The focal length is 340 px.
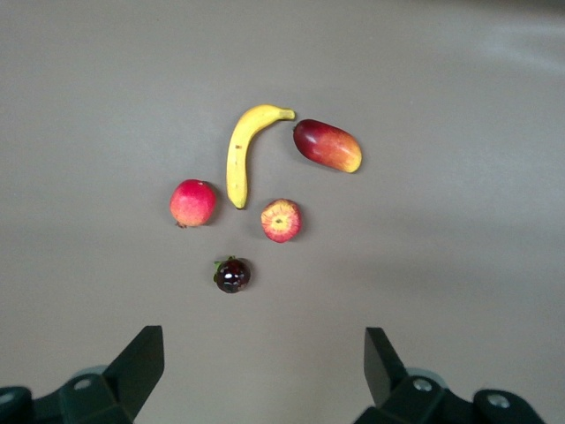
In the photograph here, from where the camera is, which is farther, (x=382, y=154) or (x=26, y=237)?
(x=26, y=237)

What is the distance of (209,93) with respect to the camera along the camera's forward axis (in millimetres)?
606

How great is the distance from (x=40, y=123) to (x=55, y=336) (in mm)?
414

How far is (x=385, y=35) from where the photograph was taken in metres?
0.575

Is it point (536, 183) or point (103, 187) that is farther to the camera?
point (103, 187)

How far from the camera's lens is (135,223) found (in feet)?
2.097

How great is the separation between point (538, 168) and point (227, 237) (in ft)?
1.817

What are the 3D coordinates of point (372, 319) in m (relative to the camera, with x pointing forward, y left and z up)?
(0.624, -0.160, -0.189)

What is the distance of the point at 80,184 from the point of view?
639 millimetres

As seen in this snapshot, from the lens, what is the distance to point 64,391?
0.332 ft

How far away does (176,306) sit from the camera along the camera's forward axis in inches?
25.60

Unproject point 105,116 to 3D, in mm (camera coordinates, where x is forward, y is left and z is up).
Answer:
(622, 329, 183)

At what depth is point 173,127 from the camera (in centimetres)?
61.6

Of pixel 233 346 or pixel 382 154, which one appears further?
pixel 233 346

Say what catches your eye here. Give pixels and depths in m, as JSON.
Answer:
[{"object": "apple", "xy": [281, 220], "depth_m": 0.554}, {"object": "banana", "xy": [240, 155], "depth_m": 0.578}]

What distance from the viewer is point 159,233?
63.8cm

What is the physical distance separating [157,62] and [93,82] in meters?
0.127

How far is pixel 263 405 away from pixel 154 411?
0.221 meters
